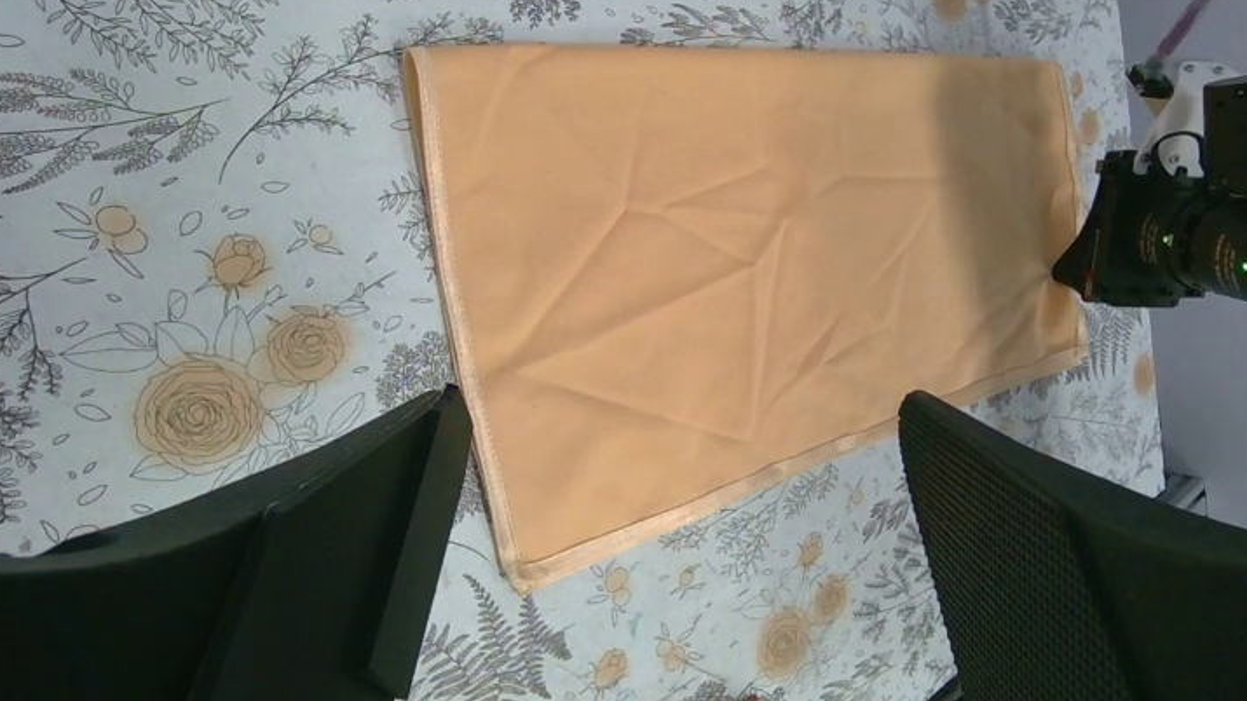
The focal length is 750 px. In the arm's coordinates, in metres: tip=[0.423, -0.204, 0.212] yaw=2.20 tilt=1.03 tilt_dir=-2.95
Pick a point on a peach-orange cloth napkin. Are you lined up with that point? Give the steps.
Peach-orange cloth napkin: at (754, 231)
Going straight down, the gripper lands at: (403, 355)
Offset right in the picture ≈ 0.186 m
Offset up in the picture ≈ 0.064 m
Picture right, in the arm's axes = (cos(yaw), sin(yaw)) = (cos(2.20), sin(2.20)) = (-0.589, 0.808)
Picture up, in the arm's axes = (-sin(yaw), cos(yaw)) = (-0.808, -0.589)
Move = offset right · picture right + offset up · picture up = 0.186 · (-0.589, 0.808) + 0.064 · (-0.808, -0.589) = (-0.161, 0.113) m
Goal = tip + move = (0.423, -0.204) + (-0.161, 0.113) = (0.262, -0.091) m
Distance to move = √((-0.161)² + 0.113²) = 0.197 m
Lined up (within 0.02 m)? 0.197 ≥ 0.02, so no
